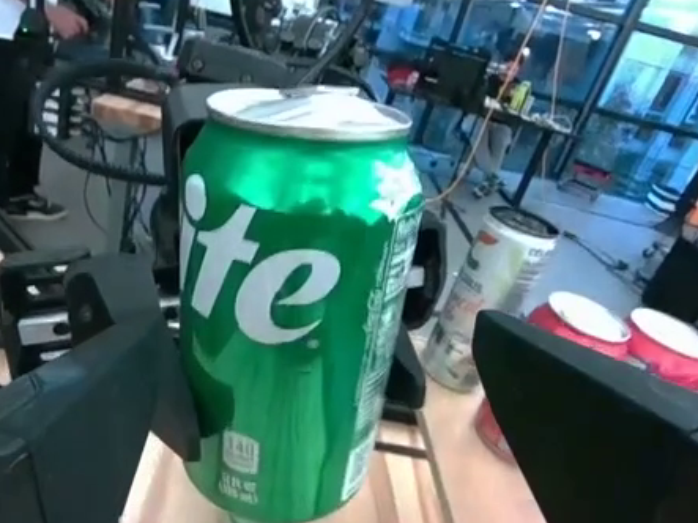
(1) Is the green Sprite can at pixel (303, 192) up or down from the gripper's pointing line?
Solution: up
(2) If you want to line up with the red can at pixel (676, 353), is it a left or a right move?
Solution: right
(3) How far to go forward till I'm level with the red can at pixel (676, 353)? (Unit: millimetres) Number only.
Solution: 199
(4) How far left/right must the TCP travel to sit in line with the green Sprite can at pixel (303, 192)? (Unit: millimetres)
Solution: left by 7
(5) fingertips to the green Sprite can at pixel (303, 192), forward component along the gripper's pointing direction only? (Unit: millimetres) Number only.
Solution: 10
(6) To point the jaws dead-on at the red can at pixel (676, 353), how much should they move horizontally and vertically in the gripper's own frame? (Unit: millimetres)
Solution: right by 253, down by 131
